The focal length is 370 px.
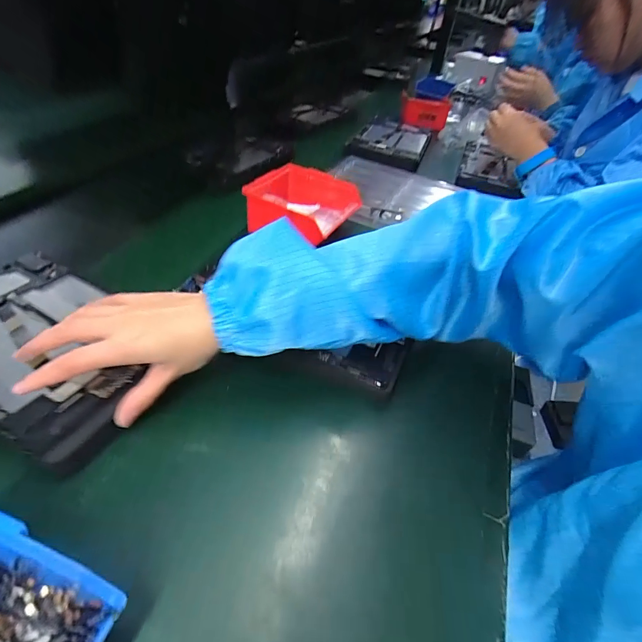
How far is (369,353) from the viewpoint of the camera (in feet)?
1.169

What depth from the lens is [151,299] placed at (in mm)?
306

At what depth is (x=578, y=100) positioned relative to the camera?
0.924m

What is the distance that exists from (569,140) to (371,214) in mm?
468

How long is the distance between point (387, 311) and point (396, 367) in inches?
2.73

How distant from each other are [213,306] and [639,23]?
26.52 inches

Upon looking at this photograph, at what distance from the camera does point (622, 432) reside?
23.1 centimetres

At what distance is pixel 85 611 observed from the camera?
0.203 meters

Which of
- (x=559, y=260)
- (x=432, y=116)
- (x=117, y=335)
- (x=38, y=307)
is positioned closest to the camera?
(x=559, y=260)

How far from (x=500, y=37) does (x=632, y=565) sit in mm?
1408

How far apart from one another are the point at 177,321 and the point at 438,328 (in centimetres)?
22.4

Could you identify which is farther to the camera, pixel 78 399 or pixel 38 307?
pixel 38 307

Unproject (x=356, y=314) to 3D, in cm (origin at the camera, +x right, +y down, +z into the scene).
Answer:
(2.8, -0.5, 29.8)

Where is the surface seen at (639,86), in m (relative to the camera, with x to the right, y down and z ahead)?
(0.489, -0.360, 0.572)

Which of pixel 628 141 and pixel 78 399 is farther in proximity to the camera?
pixel 628 141

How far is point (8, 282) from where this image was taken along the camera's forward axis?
392 millimetres

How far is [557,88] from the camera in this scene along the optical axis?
0.972 meters

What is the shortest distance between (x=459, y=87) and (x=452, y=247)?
1274mm

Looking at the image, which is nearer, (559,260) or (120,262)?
(559,260)

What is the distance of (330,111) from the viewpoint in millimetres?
921

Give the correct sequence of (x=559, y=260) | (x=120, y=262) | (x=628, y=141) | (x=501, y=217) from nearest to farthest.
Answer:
(x=559, y=260) < (x=501, y=217) < (x=628, y=141) < (x=120, y=262)

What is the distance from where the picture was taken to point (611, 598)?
0.189 meters

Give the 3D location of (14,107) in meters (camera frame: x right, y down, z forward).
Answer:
(-0.681, -0.475, 0.827)
